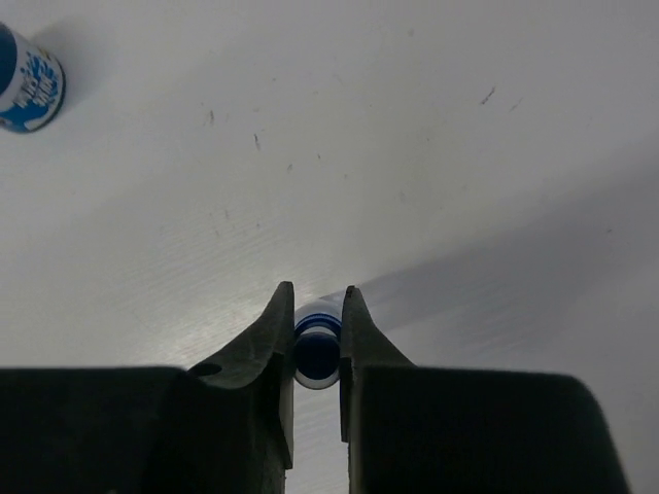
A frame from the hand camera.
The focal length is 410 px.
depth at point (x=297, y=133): 26 centimeters
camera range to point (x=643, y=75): 24 centimeters
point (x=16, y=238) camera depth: 28 centimeters
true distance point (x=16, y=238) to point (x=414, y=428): 34 centimeters
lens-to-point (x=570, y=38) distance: 24 centimeters
